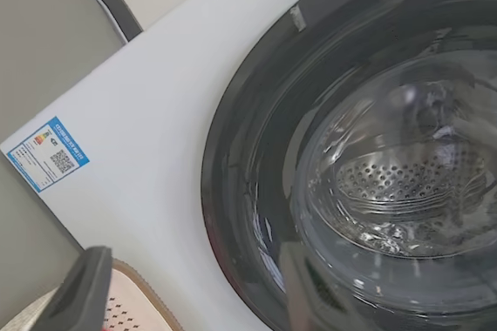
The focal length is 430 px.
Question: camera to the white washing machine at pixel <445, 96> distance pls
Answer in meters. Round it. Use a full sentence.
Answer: From the viewpoint of this photo, the white washing machine at pixel <445, 96> is 0.40 m away.

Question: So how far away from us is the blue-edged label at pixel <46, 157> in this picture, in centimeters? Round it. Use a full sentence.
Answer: From where the picture was taken, the blue-edged label at pixel <46, 157> is about 53 cm away.

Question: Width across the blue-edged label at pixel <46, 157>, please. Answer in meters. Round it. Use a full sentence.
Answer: To fit around the blue-edged label at pixel <46, 157>, the fingers should spread 0.06 m.

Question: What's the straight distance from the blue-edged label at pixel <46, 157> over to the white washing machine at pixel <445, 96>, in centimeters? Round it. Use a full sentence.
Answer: A string stretched from the blue-edged label at pixel <46, 157> to the white washing machine at pixel <445, 96> would measure 44 cm.

